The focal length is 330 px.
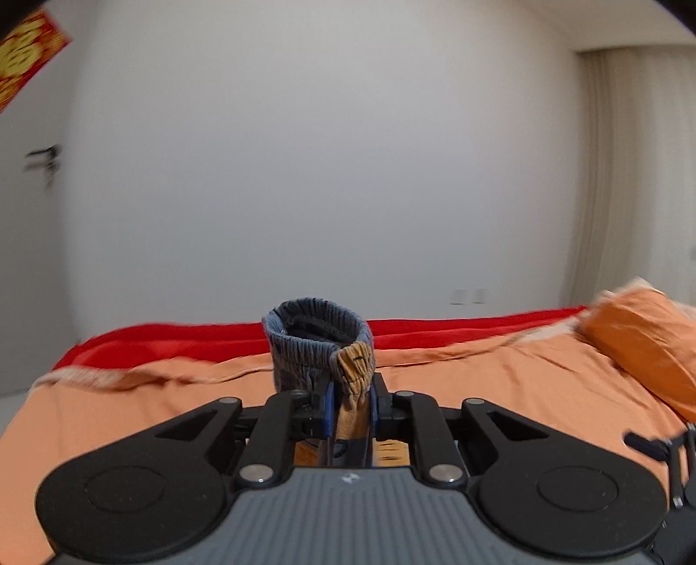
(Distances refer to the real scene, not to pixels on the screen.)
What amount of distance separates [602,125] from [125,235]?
310.9cm

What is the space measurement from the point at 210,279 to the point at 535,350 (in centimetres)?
117.2

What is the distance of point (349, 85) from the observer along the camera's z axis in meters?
1.15

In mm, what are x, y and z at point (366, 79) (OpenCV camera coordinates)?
(58, -981, 1164)

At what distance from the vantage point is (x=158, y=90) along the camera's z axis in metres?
0.89

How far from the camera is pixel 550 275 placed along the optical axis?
6.718 ft

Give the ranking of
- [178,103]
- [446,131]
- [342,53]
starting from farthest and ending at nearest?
[446,131] → [342,53] → [178,103]

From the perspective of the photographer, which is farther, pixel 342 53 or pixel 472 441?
pixel 342 53

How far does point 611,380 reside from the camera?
1.465 ft

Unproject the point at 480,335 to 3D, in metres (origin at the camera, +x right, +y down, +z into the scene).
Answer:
(0.257, 0.062, 0.620)

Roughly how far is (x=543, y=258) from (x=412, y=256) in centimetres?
111.7

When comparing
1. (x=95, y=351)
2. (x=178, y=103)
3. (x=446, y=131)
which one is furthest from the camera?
(x=446, y=131)

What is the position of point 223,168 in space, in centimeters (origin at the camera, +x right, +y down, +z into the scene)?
(-50.3, -52.7, 110.9)

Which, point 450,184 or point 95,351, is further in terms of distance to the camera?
point 450,184

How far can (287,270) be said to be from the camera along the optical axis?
1.34 m

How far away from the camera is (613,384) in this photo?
1.431ft

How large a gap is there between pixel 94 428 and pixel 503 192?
196.5 centimetres

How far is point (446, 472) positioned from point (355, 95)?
4.768ft

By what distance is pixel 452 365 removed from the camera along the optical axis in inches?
19.32

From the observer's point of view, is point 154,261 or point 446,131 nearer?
point 154,261

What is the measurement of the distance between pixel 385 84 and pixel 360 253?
2.627ft

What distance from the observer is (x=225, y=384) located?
1.284ft

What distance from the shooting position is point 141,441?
0.06 meters
